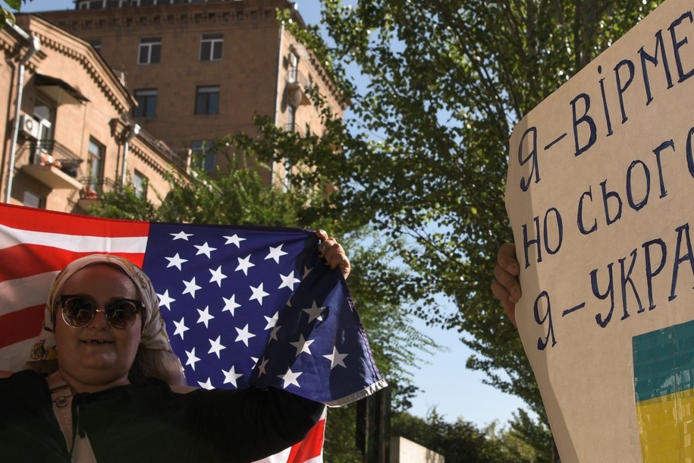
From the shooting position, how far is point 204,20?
148 feet

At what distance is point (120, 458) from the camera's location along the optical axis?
2.77 meters

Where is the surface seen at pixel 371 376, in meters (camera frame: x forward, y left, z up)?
(3.73, -0.09, -0.52)

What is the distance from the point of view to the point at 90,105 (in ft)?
109

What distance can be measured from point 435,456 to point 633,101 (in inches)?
887

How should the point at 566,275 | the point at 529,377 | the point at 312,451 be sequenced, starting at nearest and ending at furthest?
the point at 566,275, the point at 312,451, the point at 529,377

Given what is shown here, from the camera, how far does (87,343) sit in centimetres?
299

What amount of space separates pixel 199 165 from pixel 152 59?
17370 mm

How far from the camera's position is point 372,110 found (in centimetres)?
1346

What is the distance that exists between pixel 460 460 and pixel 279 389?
43.6m

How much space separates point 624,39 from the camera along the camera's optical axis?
1.96 meters

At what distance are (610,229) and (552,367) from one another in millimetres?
309

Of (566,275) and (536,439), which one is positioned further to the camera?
(536,439)

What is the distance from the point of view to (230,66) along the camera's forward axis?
145ft

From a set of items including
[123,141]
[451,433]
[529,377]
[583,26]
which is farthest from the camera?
[451,433]

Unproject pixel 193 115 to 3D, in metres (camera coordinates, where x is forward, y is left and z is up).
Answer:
(44.35, 6.31, 4.75)

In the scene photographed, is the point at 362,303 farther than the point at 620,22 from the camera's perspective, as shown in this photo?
Yes

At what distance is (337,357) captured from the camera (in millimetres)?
3756

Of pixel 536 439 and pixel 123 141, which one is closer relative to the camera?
pixel 536 439

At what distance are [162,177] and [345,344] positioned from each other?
34.4 meters

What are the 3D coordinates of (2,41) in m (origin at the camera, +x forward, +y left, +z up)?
(29.12, 9.11, 5.02)

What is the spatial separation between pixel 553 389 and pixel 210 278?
2.31m

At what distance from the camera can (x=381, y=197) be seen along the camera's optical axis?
1286 cm
